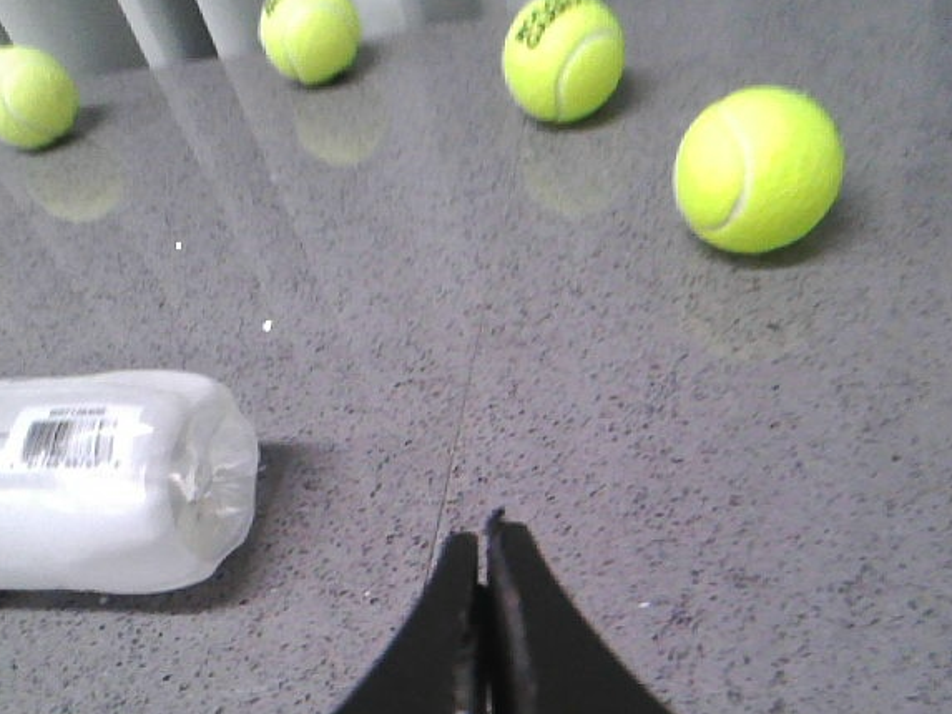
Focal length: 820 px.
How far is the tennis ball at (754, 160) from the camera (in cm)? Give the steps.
Real span ≈ 6.5 cm
Endpoints: (732, 93), (782, 244)
Span in pixels = √((782 − 732)² + (244 − 93)²) = 159 px
Depth = focal length × real span ÷ span in pixels = 820 × 6.5 ÷ 159 = 33.5 cm
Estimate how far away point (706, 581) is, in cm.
25.4
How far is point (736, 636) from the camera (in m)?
0.24
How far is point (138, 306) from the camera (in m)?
0.43
